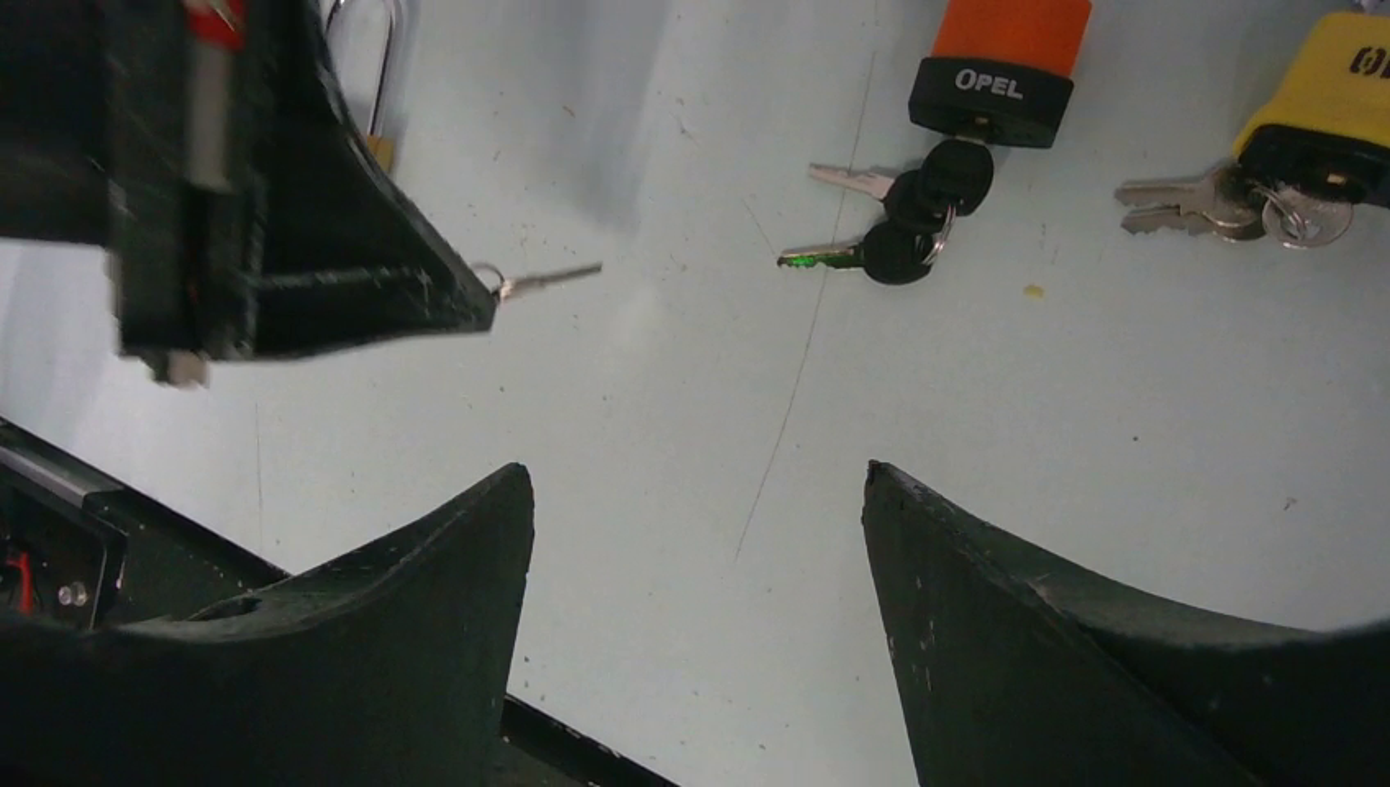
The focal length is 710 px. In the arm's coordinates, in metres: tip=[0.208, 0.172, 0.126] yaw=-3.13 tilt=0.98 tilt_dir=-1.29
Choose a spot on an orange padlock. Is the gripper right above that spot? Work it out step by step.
Orange padlock: pixel (992, 90)
Where the gripper would land: (816, 455)
Gap right in the image ~ 0.061 m
Gap up in the image ~ 0.111 m
Image right, in the arm's axes = (cos(yaw), sin(yaw)) = (cos(-3.13), sin(-3.13)) = (-1.000, -0.012)
Image up, in the arm's axes = (-sin(yaw), cos(yaw)) = (0.012, -1.000)
Move = gap right * image right + gap up * image up = 0.061 * (-1.000, -0.012) + 0.111 * (0.012, -1.000) = (-0.060, -0.112) m
Target = tip + move = (0.208, 0.172) + (-0.060, -0.112) = (0.148, 0.060) m
Distance to move = sqrt((-0.060)**2 + (-0.112)**2) = 0.127 m
Lined up (within 0.02 m)? 0.127 >= 0.02, so no
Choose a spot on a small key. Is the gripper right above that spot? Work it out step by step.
Small key: pixel (885, 254)
Where the gripper would land: (816, 455)
Gap right in the image ~ 0.027 m
Gap up in the image ~ 0.069 m
Image right, in the arm's axes = (cos(yaw), sin(yaw)) = (cos(-3.13), sin(-3.13)) = (-1.000, -0.012)
Image up, in the arm's axes = (-sin(yaw), cos(yaw)) = (0.012, -1.000)
Move = gap right * image right + gap up * image up = 0.027 * (-1.000, -0.012) + 0.069 * (0.012, -1.000) = (-0.026, -0.069) m
Target = tip + move = (0.208, 0.172) + (-0.026, -0.069) = (0.182, 0.103) m
Distance to move = sqrt((-0.026)**2 + (-0.069)**2) = 0.074 m
Lined up (within 0.02 m)? 0.074 >= 0.02, so no
